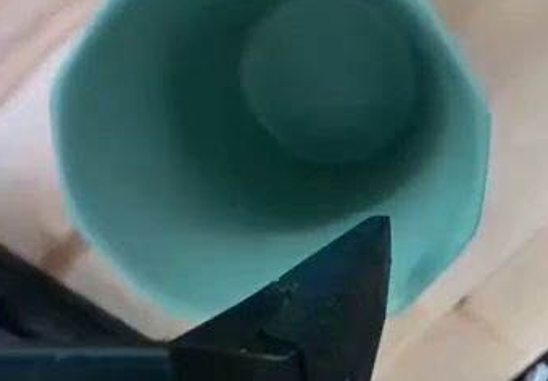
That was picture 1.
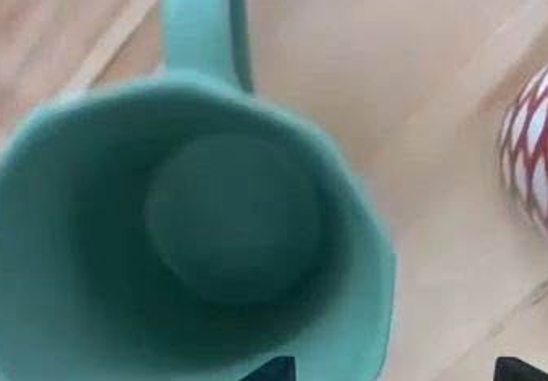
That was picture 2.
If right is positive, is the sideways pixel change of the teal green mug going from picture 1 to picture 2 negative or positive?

negative

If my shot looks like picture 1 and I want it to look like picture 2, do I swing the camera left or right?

right

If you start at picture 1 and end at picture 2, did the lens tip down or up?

up

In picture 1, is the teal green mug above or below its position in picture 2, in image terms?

above

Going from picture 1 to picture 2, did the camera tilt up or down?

up

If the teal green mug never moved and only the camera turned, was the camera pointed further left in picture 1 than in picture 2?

yes

